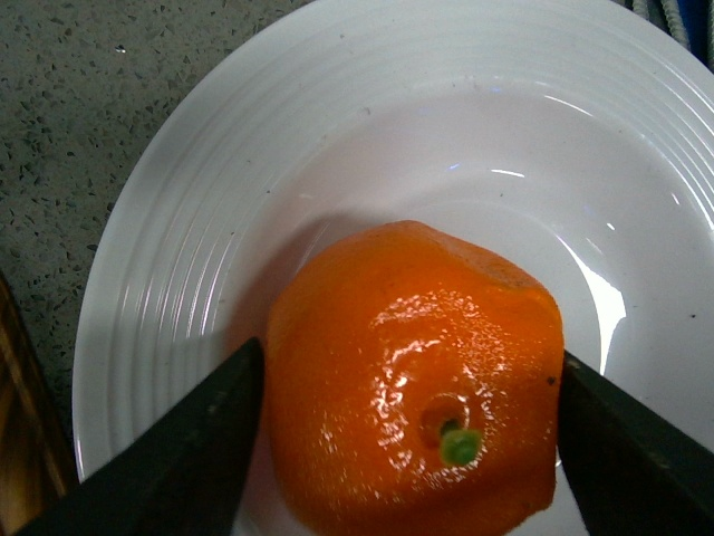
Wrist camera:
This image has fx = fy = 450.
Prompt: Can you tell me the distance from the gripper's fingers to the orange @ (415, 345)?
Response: It's 0.9 inches.

